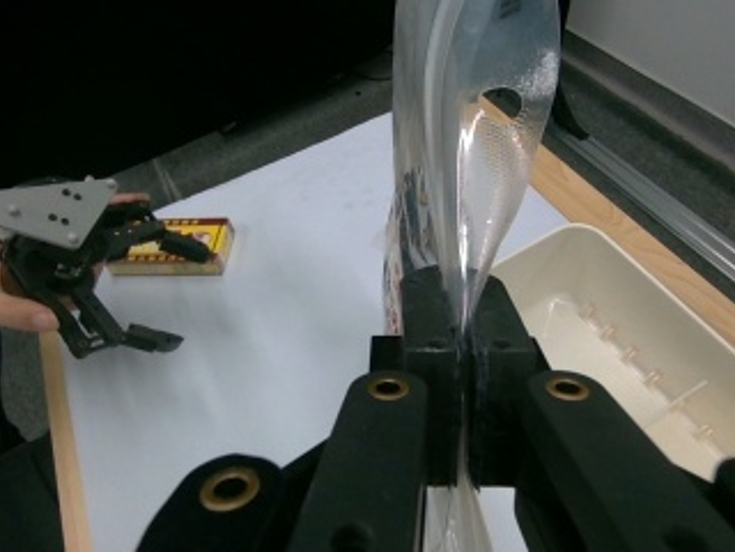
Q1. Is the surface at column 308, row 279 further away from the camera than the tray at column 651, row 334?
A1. yes

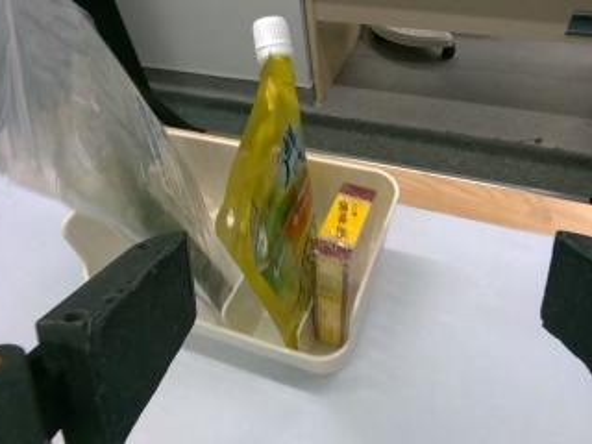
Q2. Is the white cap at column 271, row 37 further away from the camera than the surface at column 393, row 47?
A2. no

